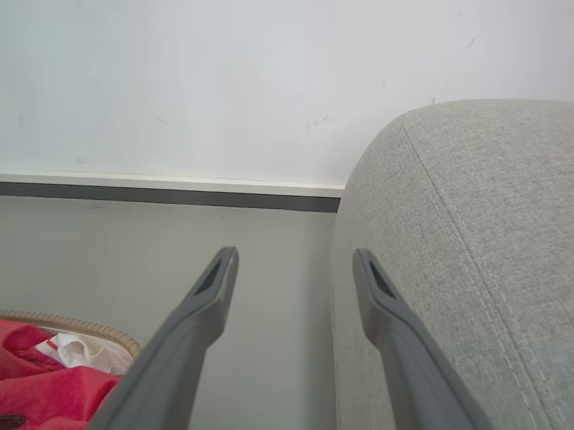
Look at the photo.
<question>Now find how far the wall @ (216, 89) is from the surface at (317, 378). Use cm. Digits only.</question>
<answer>49.3</answer>
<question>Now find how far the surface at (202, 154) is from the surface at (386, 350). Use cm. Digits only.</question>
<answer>58.4</answer>
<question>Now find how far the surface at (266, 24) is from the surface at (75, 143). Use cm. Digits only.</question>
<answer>44.3</answer>
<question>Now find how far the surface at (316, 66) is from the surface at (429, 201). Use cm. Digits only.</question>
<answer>38.0</answer>
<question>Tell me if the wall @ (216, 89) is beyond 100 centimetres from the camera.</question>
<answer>no</answer>
